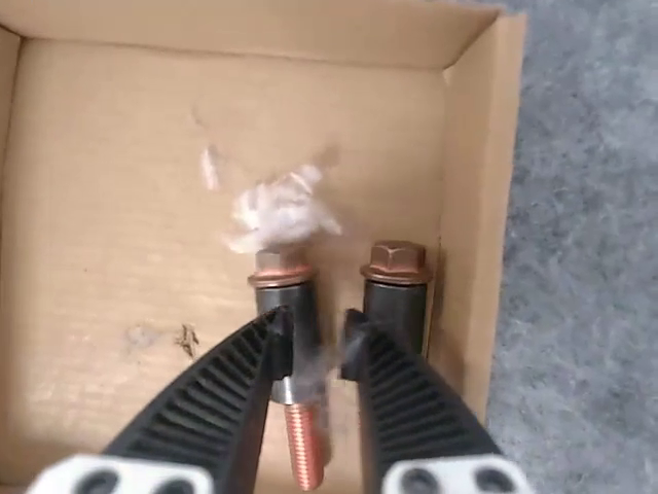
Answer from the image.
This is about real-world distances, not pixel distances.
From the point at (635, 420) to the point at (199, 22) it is 0.17 meters.
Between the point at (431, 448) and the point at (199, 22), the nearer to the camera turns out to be the point at (431, 448).
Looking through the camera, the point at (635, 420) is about 0.14 meters away.
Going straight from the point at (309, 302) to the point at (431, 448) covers 0.06 meters.
